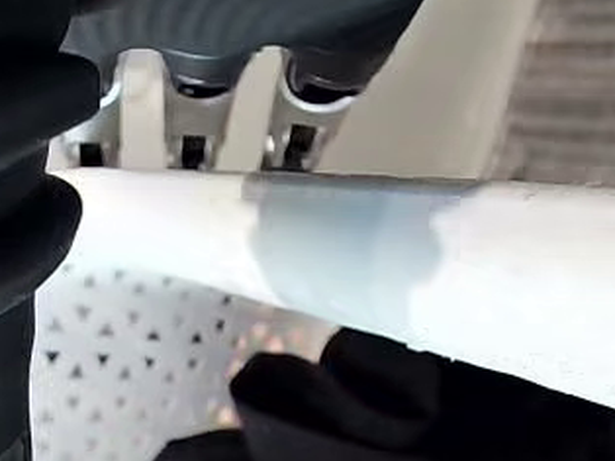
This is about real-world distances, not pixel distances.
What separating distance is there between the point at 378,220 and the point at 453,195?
0.012m

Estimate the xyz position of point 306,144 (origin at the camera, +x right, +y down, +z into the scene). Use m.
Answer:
(-0.001, -0.022, 0.164)

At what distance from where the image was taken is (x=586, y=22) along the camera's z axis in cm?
61.2

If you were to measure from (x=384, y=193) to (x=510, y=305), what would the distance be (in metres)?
0.030

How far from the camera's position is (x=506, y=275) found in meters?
0.085

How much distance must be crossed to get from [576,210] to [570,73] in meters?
0.587

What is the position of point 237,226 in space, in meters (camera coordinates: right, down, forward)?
(-0.015, -0.001, 0.124)

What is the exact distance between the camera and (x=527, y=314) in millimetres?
84

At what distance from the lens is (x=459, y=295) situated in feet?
0.301

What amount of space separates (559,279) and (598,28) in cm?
59.4

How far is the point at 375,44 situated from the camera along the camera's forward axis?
0.124 meters

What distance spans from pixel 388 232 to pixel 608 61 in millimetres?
566

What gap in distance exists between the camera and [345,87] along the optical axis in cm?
14.3

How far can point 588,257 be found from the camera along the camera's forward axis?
78 millimetres

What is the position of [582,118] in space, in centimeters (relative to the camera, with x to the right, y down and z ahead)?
(23.8, -9.5, 60.7)

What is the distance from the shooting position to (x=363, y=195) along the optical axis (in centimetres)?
10.9

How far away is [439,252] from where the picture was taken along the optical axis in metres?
0.095
